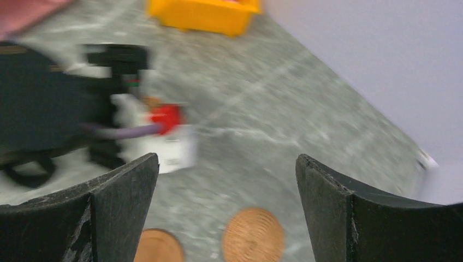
The pink tray located at (21, 12) stays where it is. Does the orange-brown coaster located at (253, 241) need to move up or down in the image to get there? Up
Which way do you shift the gripper sideways to widen the gap between it and the pink tray located at (21, 12)? Right
Consider the orange-brown coaster located at (253, 241). Is the pink tray located at (21, 12) to its right or its left in the image? Left
Which side of the jaws is the yellow bin located at (220, 16) on in the picture, left or right? Left
